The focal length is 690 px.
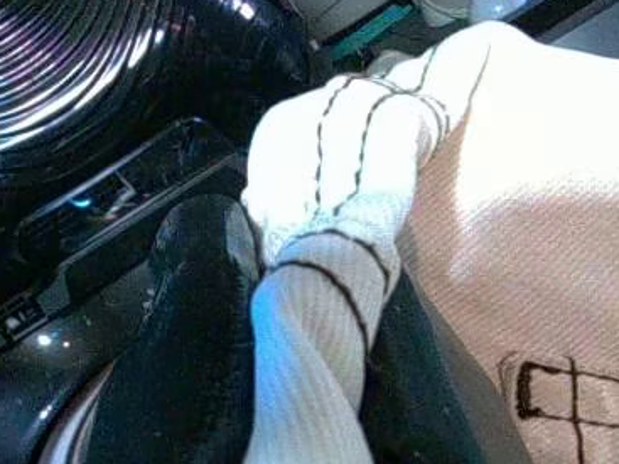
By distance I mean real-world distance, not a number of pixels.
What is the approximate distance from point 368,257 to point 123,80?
2.107 feet

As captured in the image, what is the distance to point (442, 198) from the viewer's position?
0.106m

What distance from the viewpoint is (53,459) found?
538 millimetres

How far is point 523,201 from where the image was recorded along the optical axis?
0.110 meters

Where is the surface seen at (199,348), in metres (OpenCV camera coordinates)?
(-0.010, 0.010, 0.061)

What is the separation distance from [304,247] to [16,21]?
2.233ft

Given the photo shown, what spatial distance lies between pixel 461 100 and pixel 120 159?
63.9 cm

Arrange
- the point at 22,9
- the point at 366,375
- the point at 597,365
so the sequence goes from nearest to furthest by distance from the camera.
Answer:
the point at 366,375 → the point at 597,365 → the point at 22,9

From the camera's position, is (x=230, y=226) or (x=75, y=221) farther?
(x=75, y=221)

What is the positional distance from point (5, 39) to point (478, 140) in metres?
0.658

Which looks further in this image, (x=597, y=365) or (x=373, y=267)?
(x=597, y=365)

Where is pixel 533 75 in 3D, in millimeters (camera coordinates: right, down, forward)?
(36, -26, 115)

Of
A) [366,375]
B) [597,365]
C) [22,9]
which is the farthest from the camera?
[22,9]

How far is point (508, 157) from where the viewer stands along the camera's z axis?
111mm

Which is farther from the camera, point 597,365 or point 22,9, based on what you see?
point 22,9

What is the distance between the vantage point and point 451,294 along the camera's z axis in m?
0.105

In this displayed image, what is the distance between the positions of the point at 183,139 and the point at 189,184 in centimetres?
5.6

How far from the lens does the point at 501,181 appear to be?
0.358 feet

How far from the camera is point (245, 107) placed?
69.3 cm

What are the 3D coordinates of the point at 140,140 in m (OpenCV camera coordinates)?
(-0.178, -0.096, 0.698)

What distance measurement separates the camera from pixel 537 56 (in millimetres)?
116

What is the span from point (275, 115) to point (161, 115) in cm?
62.1

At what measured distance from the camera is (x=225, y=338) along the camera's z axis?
6.1 cm
